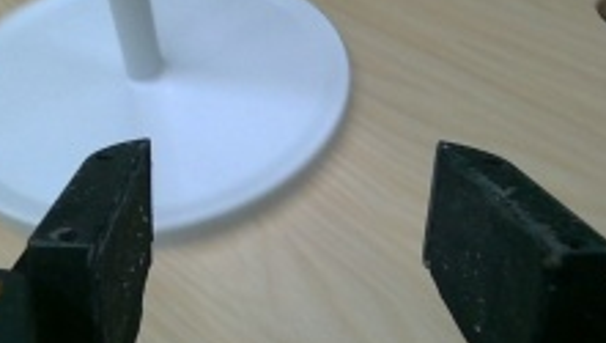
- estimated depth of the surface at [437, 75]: 0.317 meters
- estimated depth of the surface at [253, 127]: 0.272 meters
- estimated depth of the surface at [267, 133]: 0.271 meters
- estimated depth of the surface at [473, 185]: 0.090 meters
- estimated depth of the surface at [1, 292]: 0.063 meters
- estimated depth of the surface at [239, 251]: 0.243 meters
